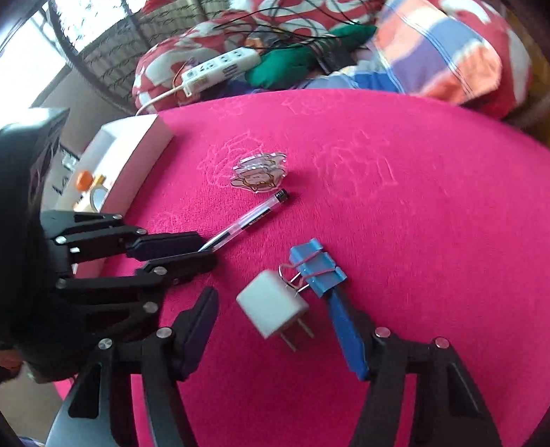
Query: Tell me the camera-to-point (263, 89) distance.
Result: approximately 290 mm
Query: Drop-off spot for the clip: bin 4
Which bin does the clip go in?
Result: The clip goes in bin 4.
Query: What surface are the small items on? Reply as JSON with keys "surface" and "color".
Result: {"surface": "cloth-covered table", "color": "pink"}
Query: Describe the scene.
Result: Black gripper fingers reach over a bright pink cloth holding a pale plug adapter, a blue binder clip, a pen and a small silver object. An open white box sits to the left. Behind the table are patterned fabrics, tangled dark cables and a white power strip.
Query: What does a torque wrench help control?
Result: How tightly a bolt is turned
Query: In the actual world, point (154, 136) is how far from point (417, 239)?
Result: approximately 285 mm
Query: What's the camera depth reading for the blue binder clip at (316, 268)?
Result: approximately 121 mm
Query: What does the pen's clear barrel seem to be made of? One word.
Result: Plastic
